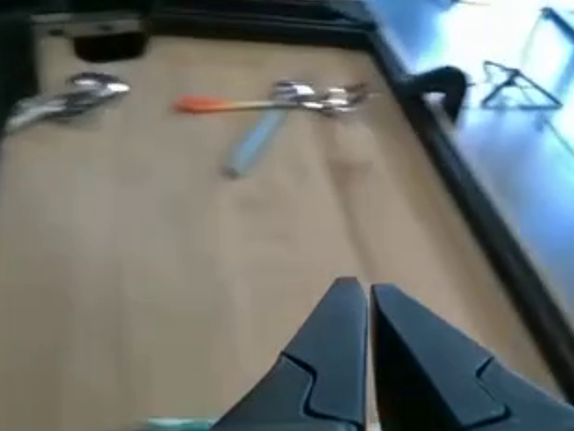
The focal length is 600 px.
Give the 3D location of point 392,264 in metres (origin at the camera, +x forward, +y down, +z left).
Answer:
(0.409, 0.033, -0.073)

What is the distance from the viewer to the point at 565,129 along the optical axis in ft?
7.86

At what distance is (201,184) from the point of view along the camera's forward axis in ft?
1.43

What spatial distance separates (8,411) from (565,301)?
1.084ft

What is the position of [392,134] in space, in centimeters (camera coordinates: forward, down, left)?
(52.7, -7.1, -9.4)

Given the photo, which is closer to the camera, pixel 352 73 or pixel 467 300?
pixel 467 300

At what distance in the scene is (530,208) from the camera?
1.95 m

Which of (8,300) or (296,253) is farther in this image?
(296,253)

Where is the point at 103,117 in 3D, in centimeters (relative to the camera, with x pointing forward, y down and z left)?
(47.3, -7.6, 14.1)

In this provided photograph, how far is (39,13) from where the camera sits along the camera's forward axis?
232 mm

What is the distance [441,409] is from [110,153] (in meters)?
0.41

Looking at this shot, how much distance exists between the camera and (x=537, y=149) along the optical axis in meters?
2.24

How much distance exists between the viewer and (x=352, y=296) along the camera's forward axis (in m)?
0.10

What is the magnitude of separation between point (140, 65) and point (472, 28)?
273.6cm

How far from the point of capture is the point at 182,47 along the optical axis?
0.57m

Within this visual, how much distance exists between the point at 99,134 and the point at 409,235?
0.24 m

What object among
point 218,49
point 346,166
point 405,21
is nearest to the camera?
point 346,166

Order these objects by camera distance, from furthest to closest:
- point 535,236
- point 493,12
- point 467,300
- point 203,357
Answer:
point 493,12 > point 535,236 > point 467,300 > point 203,357

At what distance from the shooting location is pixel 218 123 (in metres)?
0.49

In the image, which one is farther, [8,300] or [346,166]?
[346,166]

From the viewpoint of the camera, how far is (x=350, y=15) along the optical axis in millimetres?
653

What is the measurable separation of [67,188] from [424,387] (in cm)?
38.0

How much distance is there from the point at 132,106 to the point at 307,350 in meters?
0.45
